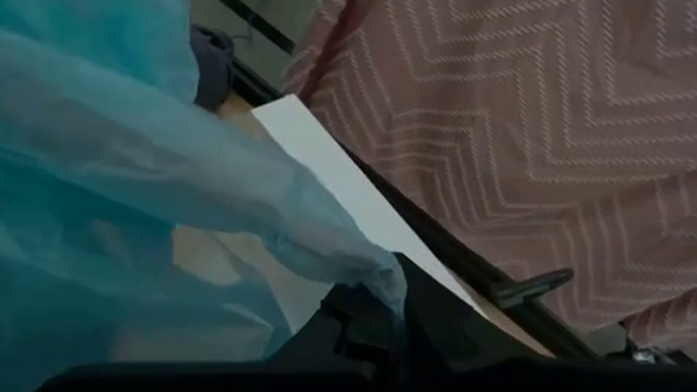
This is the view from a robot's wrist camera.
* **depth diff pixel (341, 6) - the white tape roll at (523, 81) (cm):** not in the image
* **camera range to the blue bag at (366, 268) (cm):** 9.2
